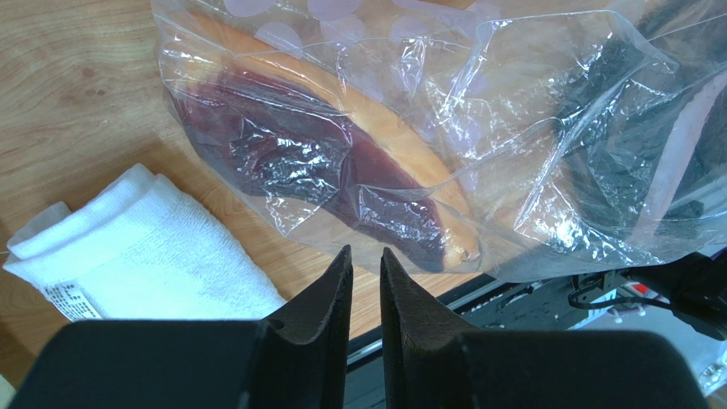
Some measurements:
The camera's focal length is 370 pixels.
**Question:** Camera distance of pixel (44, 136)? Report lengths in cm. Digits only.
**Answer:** 20.8

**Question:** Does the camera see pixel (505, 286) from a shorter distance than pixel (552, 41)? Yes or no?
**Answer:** no

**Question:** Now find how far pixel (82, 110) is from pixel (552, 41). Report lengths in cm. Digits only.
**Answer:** 33.1

